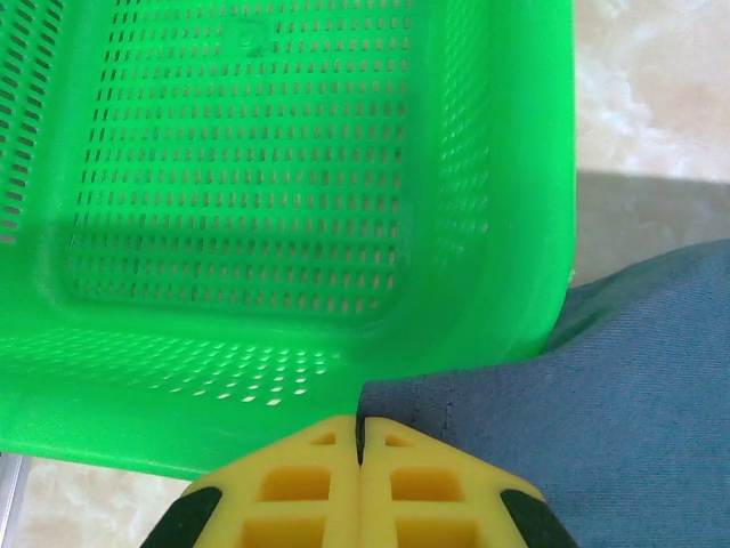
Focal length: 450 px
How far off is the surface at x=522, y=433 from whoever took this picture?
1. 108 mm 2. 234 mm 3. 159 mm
1

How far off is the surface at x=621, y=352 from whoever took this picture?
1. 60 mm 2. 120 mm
2

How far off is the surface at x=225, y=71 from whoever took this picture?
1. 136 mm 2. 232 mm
2

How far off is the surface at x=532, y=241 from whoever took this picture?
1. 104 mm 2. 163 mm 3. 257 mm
1

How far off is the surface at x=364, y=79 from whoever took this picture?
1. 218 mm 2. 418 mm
1

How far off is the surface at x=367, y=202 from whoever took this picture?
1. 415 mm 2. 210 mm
2

